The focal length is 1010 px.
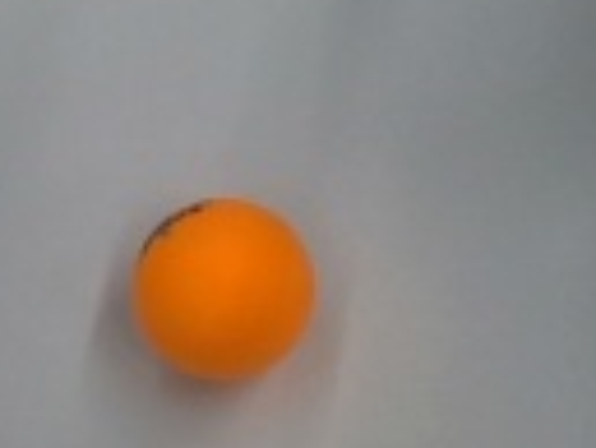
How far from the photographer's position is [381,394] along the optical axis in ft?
0.79

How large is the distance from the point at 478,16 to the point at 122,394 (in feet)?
0.45

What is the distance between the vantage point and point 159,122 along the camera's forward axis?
267mm

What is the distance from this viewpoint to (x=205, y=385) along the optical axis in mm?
239

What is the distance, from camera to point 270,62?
27.4 cm

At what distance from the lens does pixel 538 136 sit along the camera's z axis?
0.879 ft

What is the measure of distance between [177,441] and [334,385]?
3.9cm

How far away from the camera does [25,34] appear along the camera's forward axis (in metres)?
0.28

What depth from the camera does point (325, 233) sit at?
0.839 feet

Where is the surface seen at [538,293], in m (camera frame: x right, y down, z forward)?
(0.054, 0.016, 0.252)

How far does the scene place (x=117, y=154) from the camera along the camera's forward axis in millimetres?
262

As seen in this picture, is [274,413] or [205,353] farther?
[274,413]

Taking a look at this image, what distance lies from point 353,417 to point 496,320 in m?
0.04

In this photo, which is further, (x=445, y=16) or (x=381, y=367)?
(x=445, y=16)

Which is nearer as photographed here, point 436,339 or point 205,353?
point 205,353

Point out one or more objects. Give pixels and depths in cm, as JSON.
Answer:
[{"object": "ball", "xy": [228, 284], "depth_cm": 21.0}]

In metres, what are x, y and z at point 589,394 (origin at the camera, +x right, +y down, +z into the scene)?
(0.063, 0.039, 0.243)

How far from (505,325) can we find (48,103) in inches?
5.07
